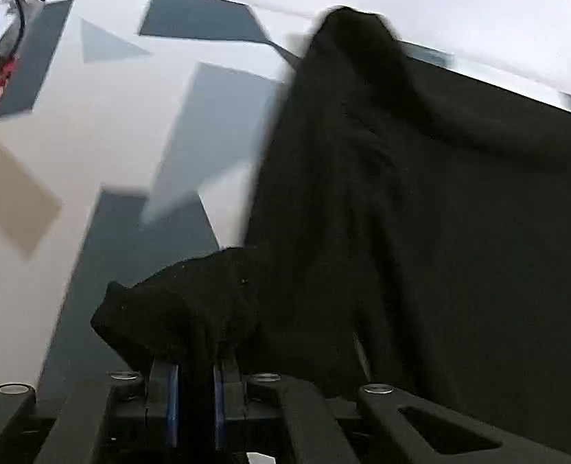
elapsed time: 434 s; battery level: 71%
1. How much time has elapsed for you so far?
434 s
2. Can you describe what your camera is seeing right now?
A piece of black fabric, partly bunched up near my dark gripper, lies over a pale surface patterned with grey and beige geometric shapes.
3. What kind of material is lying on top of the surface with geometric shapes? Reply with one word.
Fabric
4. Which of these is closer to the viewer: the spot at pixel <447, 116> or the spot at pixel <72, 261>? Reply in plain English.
Comparing how far the spot at pixel <447, 116> and the spot at pixel <72, 261> are from the camera, the nearer is the spot at pixel <72, 261>.
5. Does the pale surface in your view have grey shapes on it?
Yes, it does.
